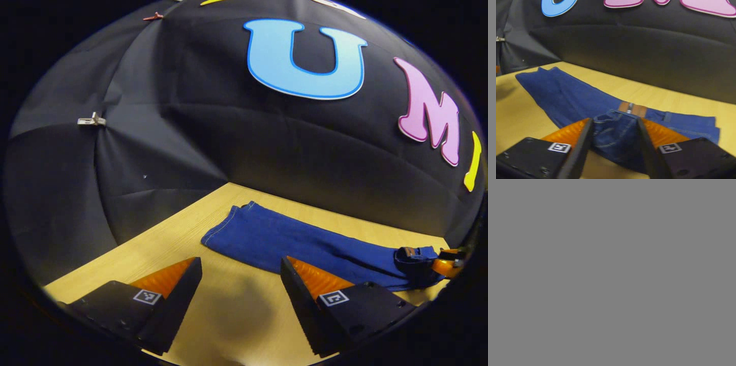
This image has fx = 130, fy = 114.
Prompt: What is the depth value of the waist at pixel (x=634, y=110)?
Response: 0.253 m or so.

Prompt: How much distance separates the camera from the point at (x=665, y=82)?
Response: The depth is 0.371 m.

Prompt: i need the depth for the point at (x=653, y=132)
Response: 0.107 m.

